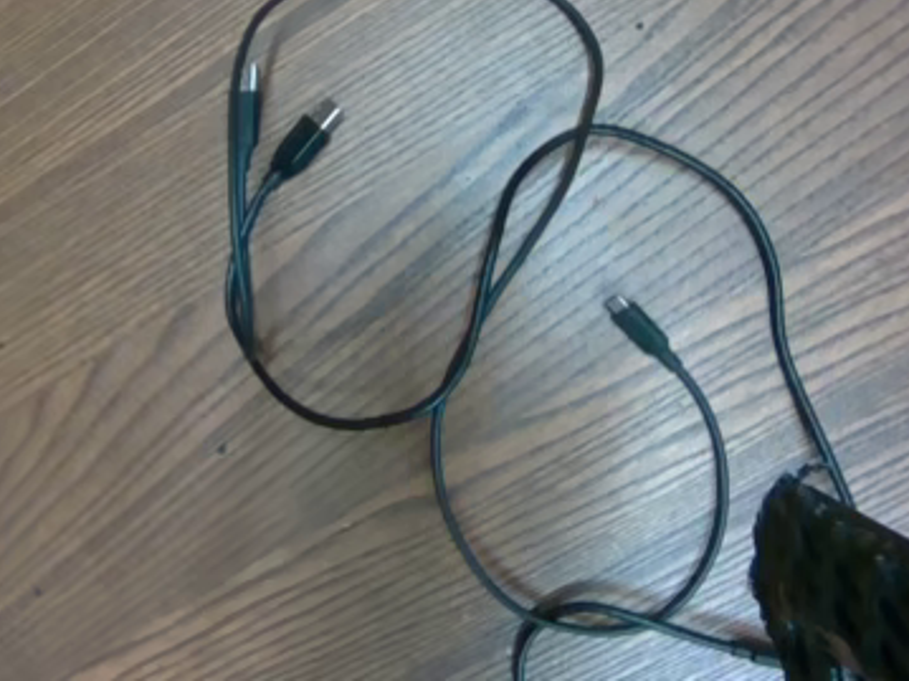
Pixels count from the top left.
Input: What's the horizontal offset of the small plug at pixel x=305, y=140 from the tool tip in this view? Spell it out.
Output: left by one inch
Input: How far must the end effector move forward until its tips are level with the small plug at pixel x=305, y=140? Spell it out.
Output: eleven inches
